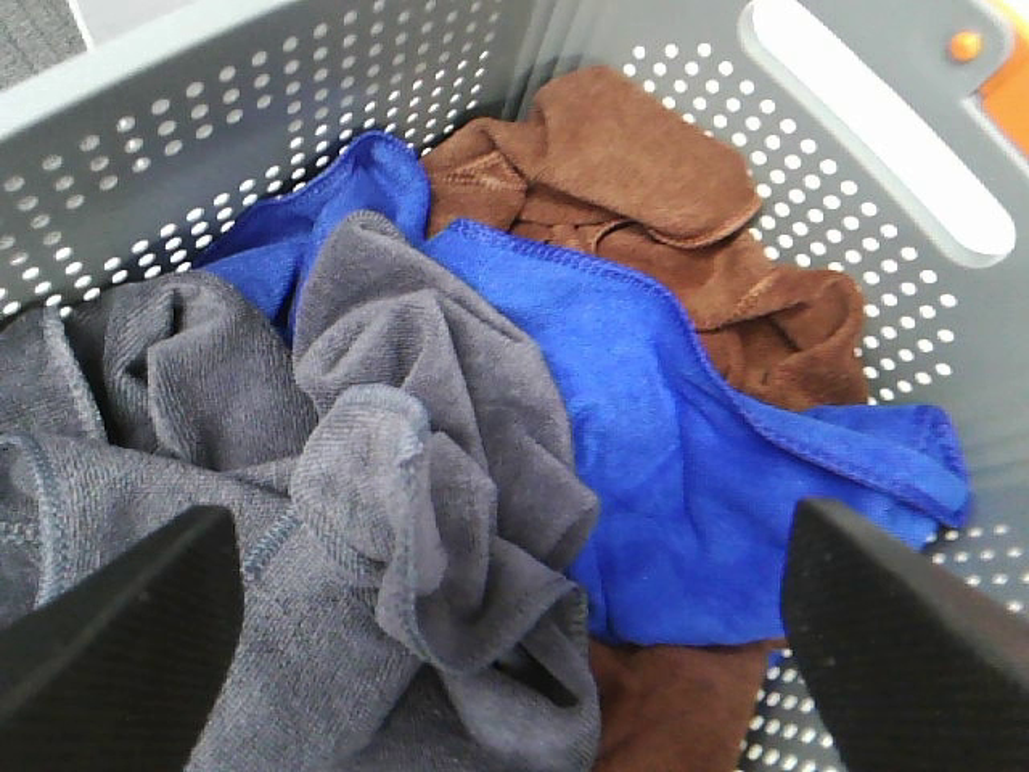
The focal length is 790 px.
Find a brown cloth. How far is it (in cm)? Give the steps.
Pixel: (605, 176)
Edge pixels: (468, 125), (861, 324)
Size in pixels = sqrt((861 - 468)**2 + (324 - 125)**2) = 441 px
Physical size ~ 17.3 cm
Distance from the camera = focal length * physical size / size in pixels = 790 * 17.3 / 441 = 31.0 cm
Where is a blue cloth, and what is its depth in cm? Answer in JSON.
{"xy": [698, 470], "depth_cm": 30.0}
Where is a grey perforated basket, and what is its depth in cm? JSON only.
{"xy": [137, 145], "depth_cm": 21.9}
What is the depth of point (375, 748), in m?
0.212
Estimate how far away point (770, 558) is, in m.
0.279
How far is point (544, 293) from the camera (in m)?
0.297
